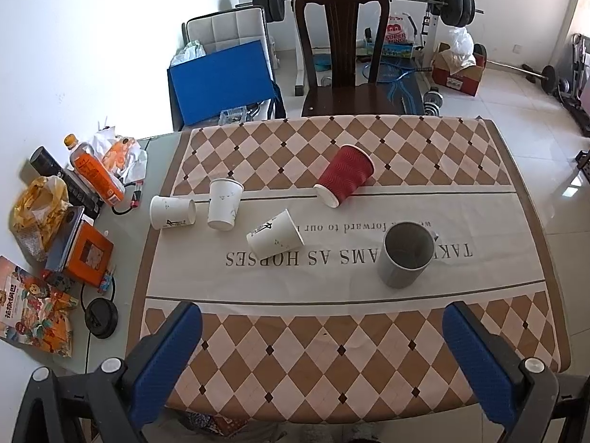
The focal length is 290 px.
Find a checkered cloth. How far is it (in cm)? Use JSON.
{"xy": [318, 352], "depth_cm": 45.2}
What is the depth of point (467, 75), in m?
1.819
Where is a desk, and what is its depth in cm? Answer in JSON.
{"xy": [500, 199], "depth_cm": 58.8}
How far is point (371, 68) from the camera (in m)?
1.303
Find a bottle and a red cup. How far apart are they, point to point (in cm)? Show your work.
Bottle: at (95, 176), depth ≈ 53.8 cm
Red cup: at (346, 176), depth ≈ 56.0 cm
Difference across the image ≈ 58.5 cm
Depth difference = 56.0 - 53.8 = 2.2 cm
Distance = √(difference across the image² + depth difference²) = √(58.5² + 2.2²) = 58.5 cm
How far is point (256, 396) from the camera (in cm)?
41.4
